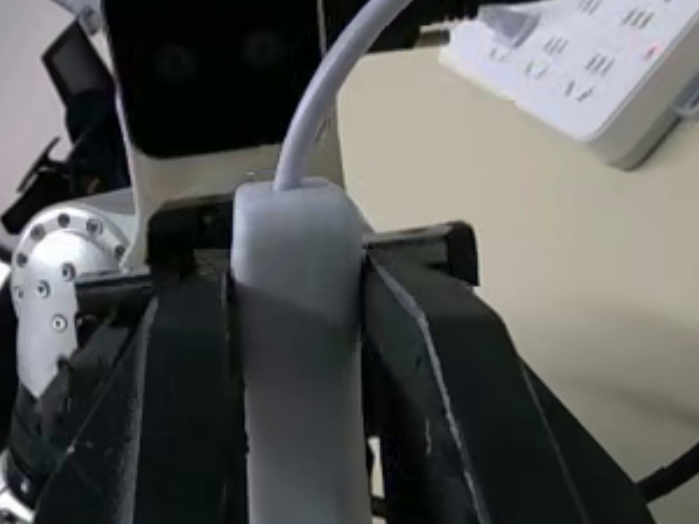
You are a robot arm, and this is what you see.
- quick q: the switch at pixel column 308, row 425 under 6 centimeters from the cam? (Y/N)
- N
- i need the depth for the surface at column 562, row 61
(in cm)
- 41.8 centimeters
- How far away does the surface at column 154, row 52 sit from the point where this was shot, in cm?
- 17.1 centimeters
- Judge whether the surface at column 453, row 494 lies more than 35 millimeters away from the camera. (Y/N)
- Y
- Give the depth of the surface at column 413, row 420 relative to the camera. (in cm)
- 7.7 centimeters
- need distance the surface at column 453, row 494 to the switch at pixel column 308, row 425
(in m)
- 0.037 meters
